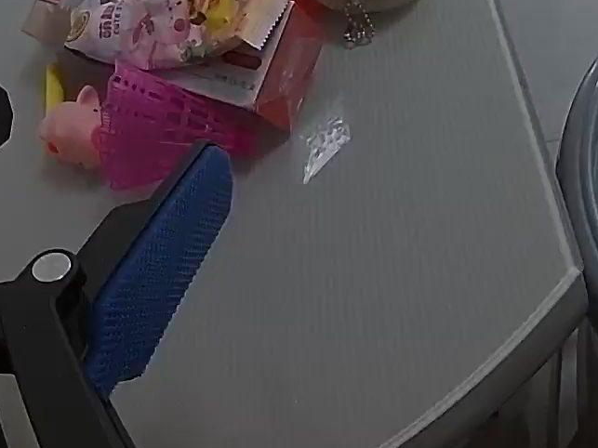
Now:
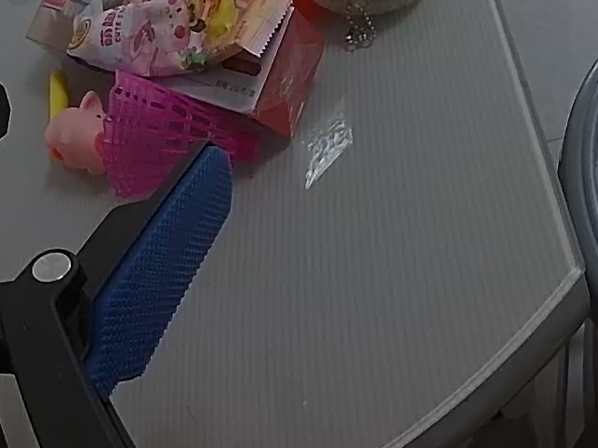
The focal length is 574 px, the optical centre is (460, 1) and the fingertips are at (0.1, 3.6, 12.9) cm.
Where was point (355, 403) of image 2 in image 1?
[351, 402]
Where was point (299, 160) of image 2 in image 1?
[297, 155]
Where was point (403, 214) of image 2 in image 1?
[403, 211]
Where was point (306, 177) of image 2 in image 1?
[303, 173]
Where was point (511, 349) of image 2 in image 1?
[509, 349]
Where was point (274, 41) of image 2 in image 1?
[275, 34]
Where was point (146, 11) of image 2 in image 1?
[145, 4]
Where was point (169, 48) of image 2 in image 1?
[168, 41]
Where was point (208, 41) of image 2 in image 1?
[208, 34]
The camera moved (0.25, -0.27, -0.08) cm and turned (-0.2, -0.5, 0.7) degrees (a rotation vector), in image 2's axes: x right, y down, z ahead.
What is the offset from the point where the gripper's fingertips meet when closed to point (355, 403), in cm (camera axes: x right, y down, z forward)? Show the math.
Match in image 1: (351, 402)
Lens distortion: too large to triangulate
Depth by eye: about 15.8 cm
Right of the camera: about -3.6 cm
Down from the camera: about 13.8 cm
Offset = (right, down, depth) - fingertips = (-3.6, 13.8, 15.8) - (0.1, 3.6, 12.9) = (-3.7, 10.2, 2.9) cm
Is that point where the fingertips would close? no
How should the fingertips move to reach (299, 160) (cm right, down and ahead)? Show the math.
Match in image 1: (297, 155)
Lens distortion: too large to triangulate
Depth by eye: about 24.2 cm
Right of the camera: about -7.2 cm
Down from the camera: about 7.1 cm
Offset = (right, down, depth) - fingertips = (-7.2, 7.1, 24.2) - (0.1, 3.6, 12.9) = (-7.3, 3.5, 11.3) cm
Is that point where the fingertips would close? no
